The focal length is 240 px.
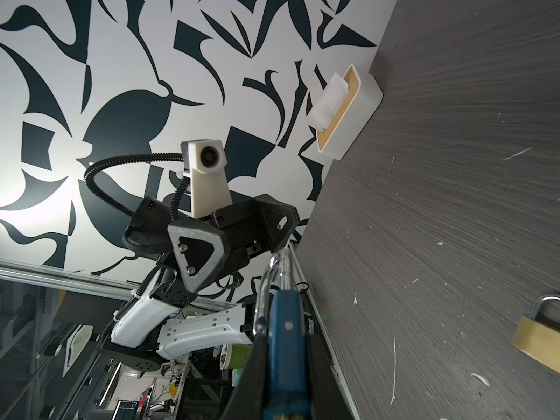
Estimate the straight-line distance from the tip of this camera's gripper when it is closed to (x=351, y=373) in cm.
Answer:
35.7

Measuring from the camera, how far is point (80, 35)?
1.752 ft

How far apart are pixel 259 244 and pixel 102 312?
81.4cm

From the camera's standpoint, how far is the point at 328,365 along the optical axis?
7.1cm

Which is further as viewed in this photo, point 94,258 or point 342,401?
point 94,258

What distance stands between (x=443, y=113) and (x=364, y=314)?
0.314 meters

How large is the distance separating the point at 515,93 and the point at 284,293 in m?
0.344

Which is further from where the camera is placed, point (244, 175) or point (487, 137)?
point (244, 175)

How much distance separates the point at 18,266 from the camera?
666 millimetres

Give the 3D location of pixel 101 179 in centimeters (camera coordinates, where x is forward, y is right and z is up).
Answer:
(63.5, -46.9, 7.5)

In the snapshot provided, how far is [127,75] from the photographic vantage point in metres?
0.572

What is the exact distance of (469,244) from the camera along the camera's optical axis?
10.17 inches

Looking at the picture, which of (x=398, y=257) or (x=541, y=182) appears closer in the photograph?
(x=541, y=182)

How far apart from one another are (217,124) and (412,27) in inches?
19.17

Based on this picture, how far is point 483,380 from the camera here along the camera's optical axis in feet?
0.703

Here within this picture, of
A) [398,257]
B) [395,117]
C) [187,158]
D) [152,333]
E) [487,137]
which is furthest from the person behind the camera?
[152,333]

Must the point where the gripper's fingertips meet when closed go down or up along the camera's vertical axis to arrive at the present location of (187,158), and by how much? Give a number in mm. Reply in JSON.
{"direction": "up", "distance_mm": 102}

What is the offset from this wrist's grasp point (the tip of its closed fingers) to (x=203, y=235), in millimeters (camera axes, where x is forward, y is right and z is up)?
(101, -64, 32)

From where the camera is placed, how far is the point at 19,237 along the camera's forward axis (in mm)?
648

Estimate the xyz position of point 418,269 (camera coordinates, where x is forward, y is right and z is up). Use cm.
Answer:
(31.0, 18.6, -7.5)

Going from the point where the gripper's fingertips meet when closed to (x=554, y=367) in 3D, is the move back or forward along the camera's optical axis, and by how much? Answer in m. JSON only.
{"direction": "forward", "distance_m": 0.077}

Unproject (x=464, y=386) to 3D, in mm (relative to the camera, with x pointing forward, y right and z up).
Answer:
(226, 184, -165)

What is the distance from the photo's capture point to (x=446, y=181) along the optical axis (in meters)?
0.306

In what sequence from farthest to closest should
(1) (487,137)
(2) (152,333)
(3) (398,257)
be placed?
(2) (152,333)
(3) (398,257)
(1) (487,137)

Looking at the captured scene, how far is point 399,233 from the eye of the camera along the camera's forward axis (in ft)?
1.166

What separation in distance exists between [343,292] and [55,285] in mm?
795

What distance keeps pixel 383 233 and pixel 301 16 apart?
1.791 ft
